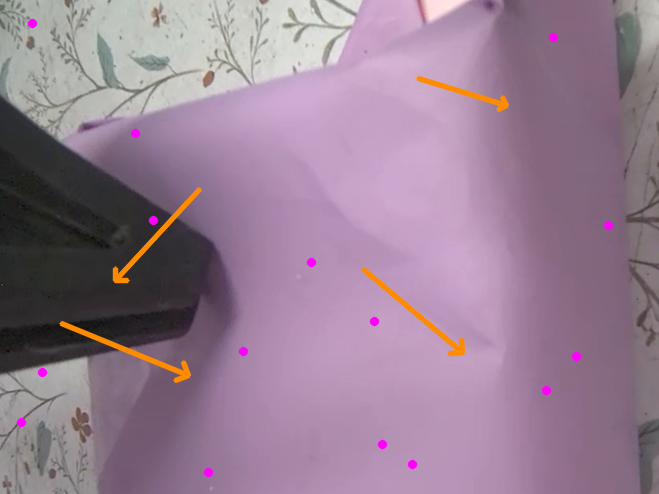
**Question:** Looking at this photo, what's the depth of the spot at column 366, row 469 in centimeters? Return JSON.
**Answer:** {"value_cm": 10.2}

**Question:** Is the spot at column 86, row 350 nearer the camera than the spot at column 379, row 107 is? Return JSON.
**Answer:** {"value": false}

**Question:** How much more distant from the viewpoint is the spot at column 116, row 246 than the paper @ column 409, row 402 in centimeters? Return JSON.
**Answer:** {"value_cm": 3.1}

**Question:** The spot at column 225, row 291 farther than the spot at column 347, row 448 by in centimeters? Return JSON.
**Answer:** {"value_cm": 2.6}

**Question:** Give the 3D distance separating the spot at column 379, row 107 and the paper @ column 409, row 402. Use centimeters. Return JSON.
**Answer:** {"value_cm": 4.9}

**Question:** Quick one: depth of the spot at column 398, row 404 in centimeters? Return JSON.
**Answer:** {"value_cm": 9.7}

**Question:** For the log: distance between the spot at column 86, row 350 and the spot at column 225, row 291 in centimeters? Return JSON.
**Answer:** {"value_cm": 2.7}

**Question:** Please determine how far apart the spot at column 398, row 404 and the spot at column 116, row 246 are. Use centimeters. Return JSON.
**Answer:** {"value_cm": 6.5}

